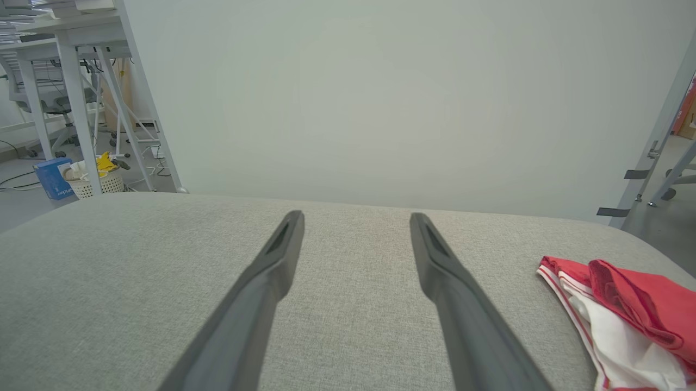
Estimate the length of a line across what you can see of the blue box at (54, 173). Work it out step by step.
Actual size: about 22.3 cm
Opposite edges: (51, 160), (61, 198)
Size in the image = sqrt((61 - 51)^2 + (198 - 160)^2) = 39 px
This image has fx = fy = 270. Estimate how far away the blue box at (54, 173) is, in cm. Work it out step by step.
Depth = focal length * actual size / size in the image = 270 * 22.3 / 39 = 154.4 cm
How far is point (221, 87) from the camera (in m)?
0.67
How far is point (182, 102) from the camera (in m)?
0.72
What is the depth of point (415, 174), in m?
0.64
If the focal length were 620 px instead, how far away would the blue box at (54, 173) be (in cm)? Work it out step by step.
Depth = focal length * actual size / size in the image = 620 * 22.3 / 39 = 354.5 cm
